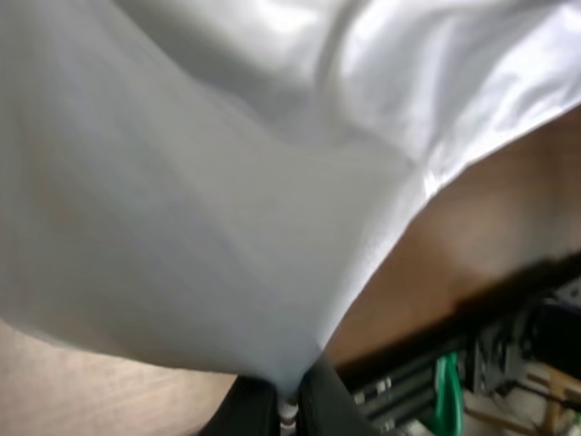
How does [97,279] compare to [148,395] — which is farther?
[148,395]

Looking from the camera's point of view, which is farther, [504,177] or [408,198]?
[504,177]

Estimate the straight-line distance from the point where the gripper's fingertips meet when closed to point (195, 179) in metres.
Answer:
0.12

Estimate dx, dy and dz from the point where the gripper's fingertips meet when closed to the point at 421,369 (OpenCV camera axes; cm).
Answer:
(10.6, 8.7, 21.7)

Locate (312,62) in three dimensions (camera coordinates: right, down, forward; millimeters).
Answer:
(12, -87, 220)

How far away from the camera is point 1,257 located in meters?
0.17

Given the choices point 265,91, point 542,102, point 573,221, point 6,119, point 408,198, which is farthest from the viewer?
point 573,221

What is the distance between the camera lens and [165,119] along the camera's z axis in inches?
7.59

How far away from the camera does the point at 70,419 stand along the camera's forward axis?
0.20 meters

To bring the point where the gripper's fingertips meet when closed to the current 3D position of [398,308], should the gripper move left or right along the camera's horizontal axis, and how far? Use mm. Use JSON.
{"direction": "right", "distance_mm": 88}

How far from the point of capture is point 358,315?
0.29 m

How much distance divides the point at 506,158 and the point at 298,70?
0.23 meters

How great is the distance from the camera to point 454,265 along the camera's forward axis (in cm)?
33.9

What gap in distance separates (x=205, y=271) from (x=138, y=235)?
0.118 feet

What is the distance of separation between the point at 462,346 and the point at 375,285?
0.356ft

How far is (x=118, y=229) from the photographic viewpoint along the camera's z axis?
0.18 metres

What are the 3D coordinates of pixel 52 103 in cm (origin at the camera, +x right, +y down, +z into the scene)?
(-10.3, -4.9, 16.8)

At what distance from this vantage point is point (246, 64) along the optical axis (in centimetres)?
20.8

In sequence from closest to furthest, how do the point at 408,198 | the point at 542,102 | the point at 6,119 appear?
the point at 6,119 → the point at 408,198 → the point at 542,102

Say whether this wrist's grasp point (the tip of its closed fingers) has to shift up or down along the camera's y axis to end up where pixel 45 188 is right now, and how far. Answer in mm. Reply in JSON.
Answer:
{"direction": "up", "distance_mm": 47}

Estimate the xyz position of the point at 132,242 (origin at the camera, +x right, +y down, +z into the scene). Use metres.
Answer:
(-0.075, 0.012, 0.187)

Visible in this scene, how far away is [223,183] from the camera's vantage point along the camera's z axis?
7.86 inches

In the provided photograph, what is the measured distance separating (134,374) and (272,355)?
171mm

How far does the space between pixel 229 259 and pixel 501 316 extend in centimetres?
28.2

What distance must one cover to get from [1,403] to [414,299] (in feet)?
0.91

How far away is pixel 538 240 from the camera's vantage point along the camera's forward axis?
399 mm

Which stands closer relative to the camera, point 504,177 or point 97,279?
point 97,279
